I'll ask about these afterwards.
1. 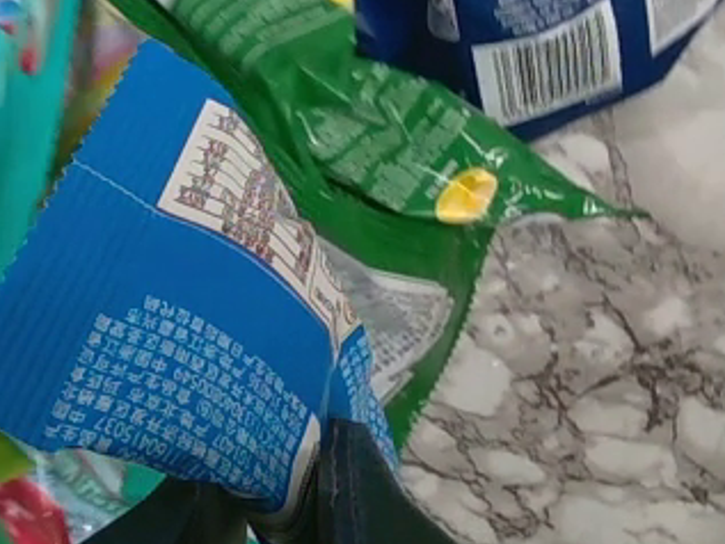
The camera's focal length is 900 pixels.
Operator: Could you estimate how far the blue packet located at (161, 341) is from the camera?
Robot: 11 centimeters
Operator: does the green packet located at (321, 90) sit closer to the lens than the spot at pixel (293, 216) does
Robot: No
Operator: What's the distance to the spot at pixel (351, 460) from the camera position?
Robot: 12 centimeters
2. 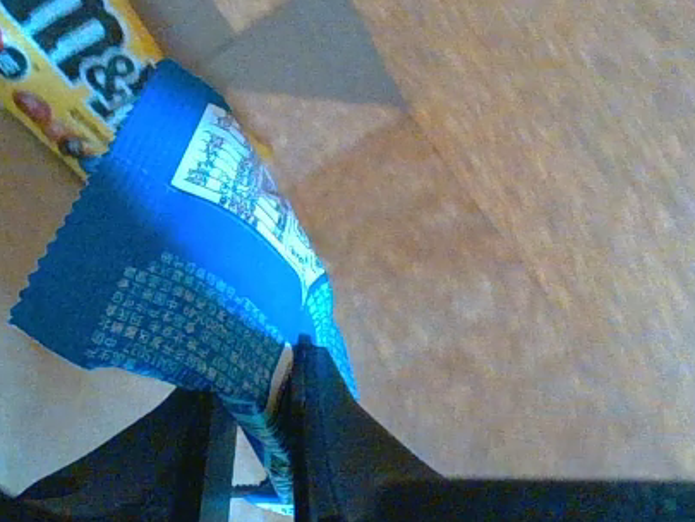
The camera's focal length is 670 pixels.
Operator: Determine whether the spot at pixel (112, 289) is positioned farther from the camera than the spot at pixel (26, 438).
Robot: No
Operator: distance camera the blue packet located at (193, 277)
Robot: 11 centimeters
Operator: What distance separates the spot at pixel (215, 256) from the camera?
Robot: 11 centimeters
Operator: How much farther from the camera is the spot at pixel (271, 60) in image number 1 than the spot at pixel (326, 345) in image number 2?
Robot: 5 centimeters
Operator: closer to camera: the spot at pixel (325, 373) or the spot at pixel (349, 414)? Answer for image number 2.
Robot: The spot at pixel (349, 414)
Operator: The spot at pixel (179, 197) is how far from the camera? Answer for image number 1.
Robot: 12 centimeters
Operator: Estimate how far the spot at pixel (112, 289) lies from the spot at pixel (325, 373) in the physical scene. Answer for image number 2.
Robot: 4 centimeters
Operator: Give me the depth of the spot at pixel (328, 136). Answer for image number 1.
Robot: 21 centimeters
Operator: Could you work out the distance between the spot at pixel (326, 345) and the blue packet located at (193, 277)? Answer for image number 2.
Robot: 4 centimeters
